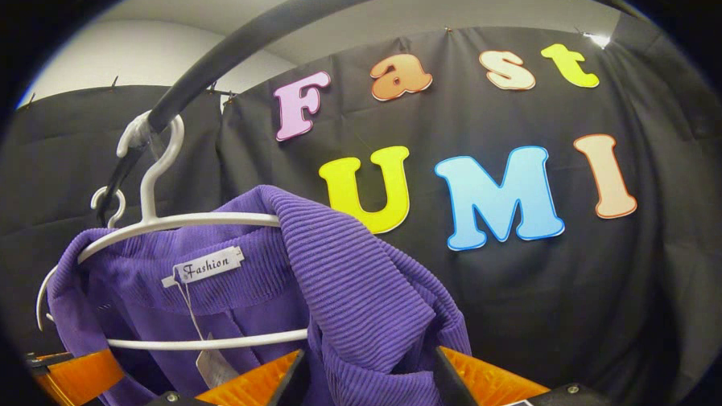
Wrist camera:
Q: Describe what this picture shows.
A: A purple ribbed garment hangs on a white hanger from a dark rail, with orange gripper fingers at the bottom and colorful letters spelling "Fast UMI" on a black cloth behind it.
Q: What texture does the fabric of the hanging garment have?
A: The fabric has a ribbed texture with raised parallel lines, like corduroy.
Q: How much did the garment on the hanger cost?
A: I can't tell the garment's price from this photo.
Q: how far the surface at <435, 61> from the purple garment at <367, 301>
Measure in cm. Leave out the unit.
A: 110.2
